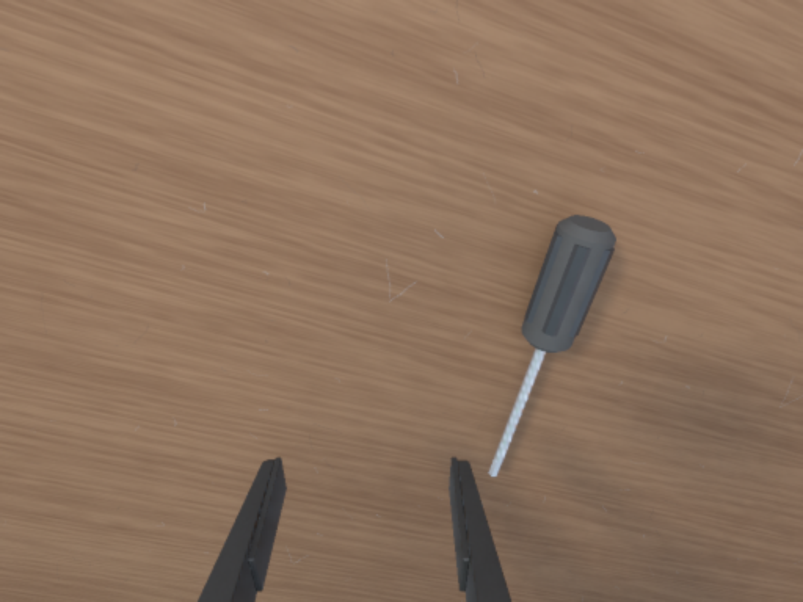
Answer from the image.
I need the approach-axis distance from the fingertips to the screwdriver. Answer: About 5.7 cm.
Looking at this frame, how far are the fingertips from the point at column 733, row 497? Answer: About 23.6 cm.
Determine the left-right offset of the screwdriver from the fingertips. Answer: 6.5 cm to the right.
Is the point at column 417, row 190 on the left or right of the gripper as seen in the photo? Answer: Right.
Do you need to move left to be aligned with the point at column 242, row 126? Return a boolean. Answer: True
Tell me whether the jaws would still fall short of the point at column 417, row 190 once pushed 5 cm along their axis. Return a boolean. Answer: True
